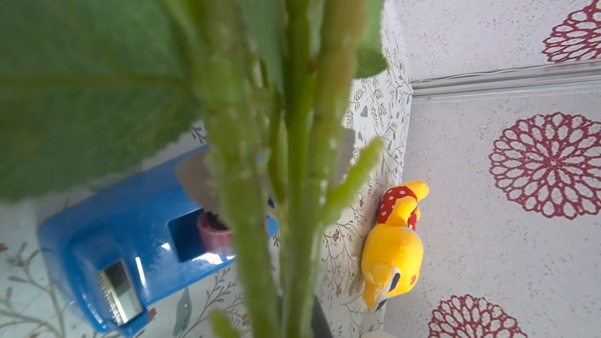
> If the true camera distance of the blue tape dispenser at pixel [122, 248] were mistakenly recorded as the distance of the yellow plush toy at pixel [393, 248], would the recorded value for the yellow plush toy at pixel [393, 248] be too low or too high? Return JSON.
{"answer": "too low"}
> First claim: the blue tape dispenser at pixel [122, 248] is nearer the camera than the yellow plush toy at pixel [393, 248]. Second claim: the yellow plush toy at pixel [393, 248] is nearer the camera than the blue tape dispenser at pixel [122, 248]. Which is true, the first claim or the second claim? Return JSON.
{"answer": "the first claim"}
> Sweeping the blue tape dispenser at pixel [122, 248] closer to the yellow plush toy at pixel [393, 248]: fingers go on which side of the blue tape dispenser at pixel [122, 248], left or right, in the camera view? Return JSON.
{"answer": "left"}
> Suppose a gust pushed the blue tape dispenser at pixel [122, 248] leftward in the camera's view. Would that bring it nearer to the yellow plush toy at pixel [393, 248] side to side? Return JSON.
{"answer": "no"}
